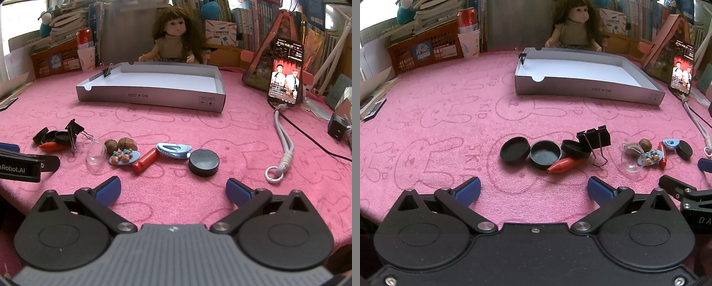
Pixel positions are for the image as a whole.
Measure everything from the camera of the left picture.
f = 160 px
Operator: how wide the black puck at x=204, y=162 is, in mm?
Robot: 32
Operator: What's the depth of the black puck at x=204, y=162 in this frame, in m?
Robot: 0.170
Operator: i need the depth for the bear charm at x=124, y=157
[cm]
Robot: 16.9
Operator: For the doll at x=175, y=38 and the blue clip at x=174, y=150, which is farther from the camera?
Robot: doll
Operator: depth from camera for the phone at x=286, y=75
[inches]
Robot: 11.9
